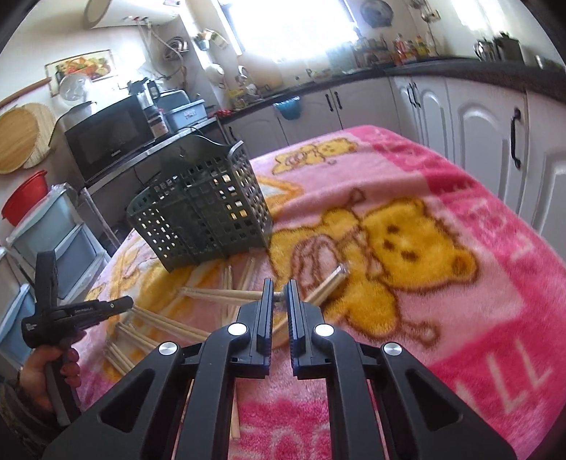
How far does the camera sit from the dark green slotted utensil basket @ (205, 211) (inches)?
~9.6 inches

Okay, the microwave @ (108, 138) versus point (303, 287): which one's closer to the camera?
Point (303, 287)

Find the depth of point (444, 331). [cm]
~11.3 centimeters

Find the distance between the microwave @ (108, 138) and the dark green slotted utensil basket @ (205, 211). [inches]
~33.8 inches

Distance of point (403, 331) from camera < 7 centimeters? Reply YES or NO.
NO

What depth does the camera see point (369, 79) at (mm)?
~1116 millimeters

